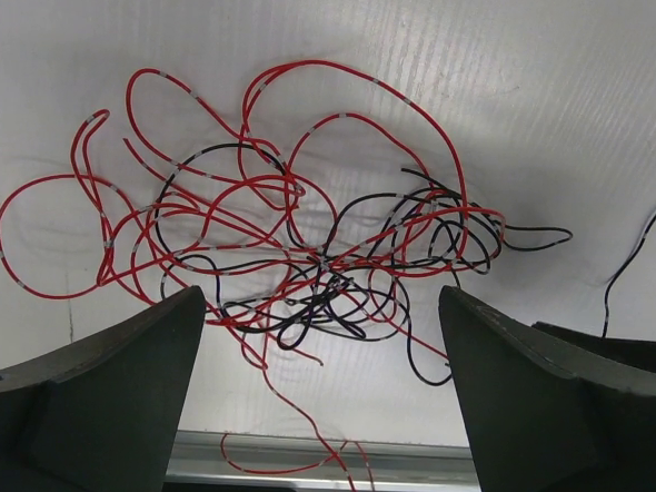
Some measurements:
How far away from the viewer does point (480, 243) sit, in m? 0.210 meters
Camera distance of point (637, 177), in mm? 201 millimeters
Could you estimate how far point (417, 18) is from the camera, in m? 0.159 meters
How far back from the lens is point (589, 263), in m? 0.223 meters
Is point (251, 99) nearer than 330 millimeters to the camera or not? yes
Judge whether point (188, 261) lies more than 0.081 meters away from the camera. yes
